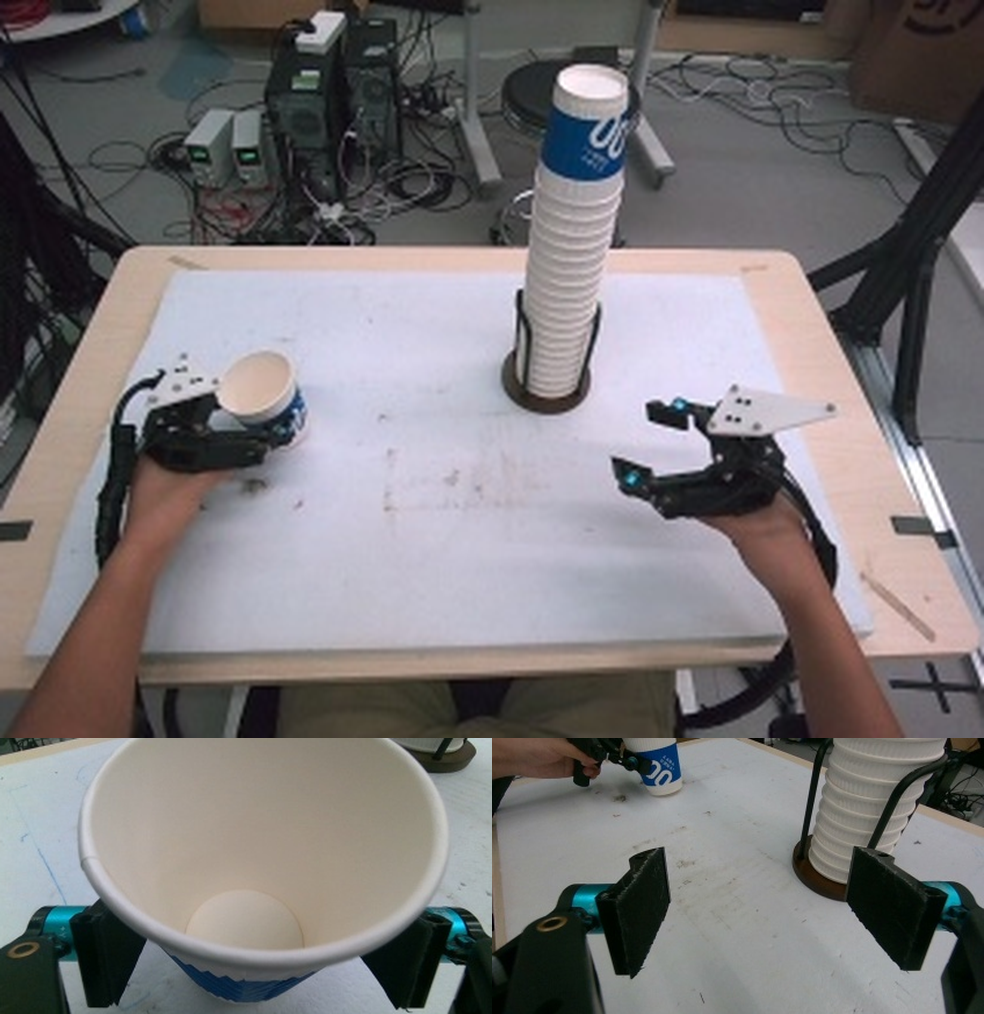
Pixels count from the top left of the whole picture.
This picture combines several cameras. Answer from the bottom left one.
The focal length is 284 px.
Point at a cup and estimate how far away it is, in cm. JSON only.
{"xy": [257, 857], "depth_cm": 11.5}
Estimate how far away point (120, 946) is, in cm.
8.0
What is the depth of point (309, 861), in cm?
9.9
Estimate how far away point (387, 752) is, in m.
0.075
